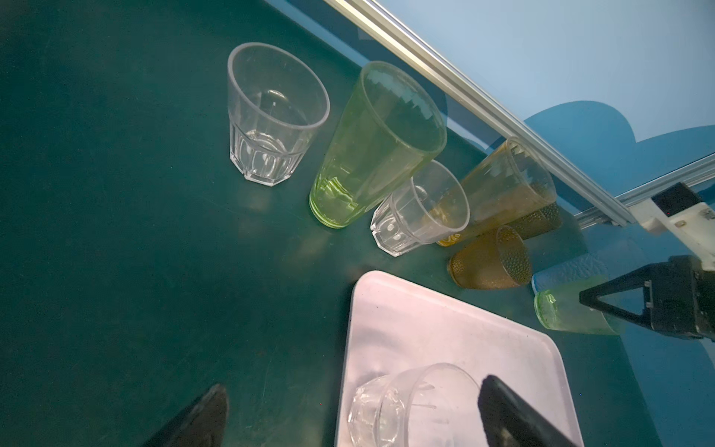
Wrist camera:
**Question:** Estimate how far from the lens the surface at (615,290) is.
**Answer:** Around 27.3cm.

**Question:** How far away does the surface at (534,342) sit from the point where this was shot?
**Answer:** Around 38.5cm.

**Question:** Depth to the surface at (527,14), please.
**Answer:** Close to 37.2cm.

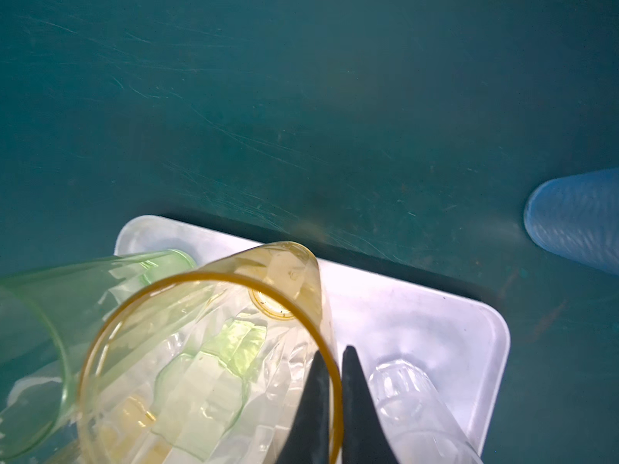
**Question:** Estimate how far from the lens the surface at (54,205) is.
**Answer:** Around 28.4cm.

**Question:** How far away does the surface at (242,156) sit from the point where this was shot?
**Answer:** Around 25.5cm.

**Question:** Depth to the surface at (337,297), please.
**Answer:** Close to 25.6cm.

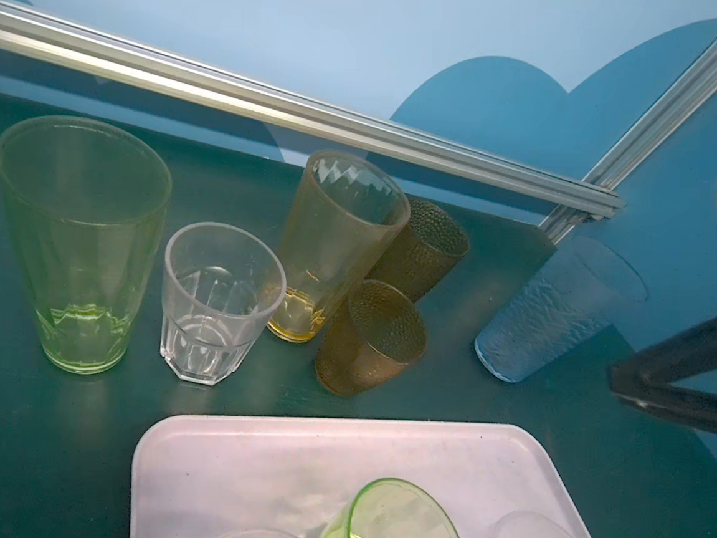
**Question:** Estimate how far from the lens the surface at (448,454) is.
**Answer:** Around 37.2cm.

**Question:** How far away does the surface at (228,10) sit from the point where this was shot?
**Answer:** Around 44.6cm.

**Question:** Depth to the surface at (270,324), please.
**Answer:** Close to 35.5cm.

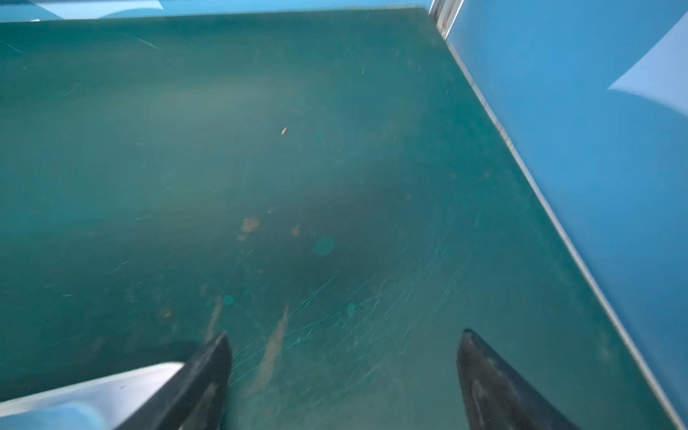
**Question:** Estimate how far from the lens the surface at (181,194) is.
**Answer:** Around 23.3cm.

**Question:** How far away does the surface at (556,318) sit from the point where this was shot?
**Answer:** Around 24.1cm.

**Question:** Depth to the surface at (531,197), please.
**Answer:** Close to 28.8cm.

